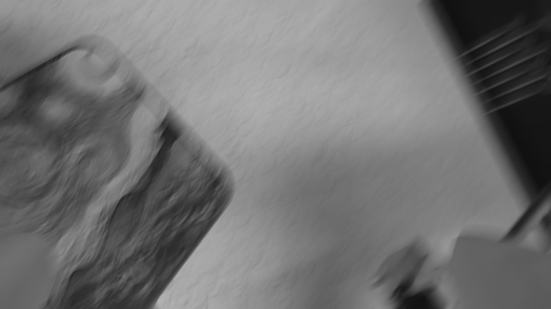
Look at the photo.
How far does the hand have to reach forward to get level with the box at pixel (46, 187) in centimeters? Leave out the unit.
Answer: 8.2
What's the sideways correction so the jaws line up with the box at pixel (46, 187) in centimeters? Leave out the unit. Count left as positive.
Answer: 9.6
